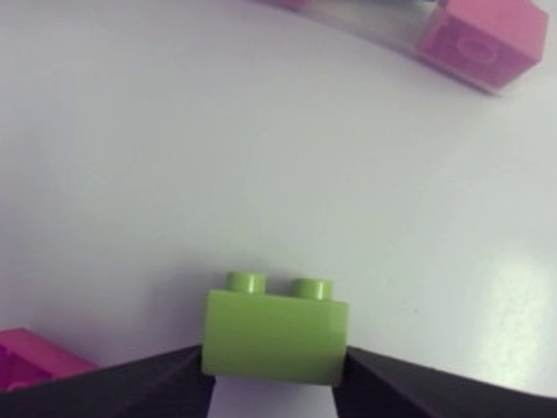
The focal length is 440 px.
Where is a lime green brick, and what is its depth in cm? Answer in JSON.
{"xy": [271, 334], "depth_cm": 9.2}
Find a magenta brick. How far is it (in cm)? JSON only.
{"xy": [483, 35], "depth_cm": 10.1}
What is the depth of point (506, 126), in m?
0.131
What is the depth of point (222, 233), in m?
0.126
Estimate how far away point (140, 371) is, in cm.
7.2
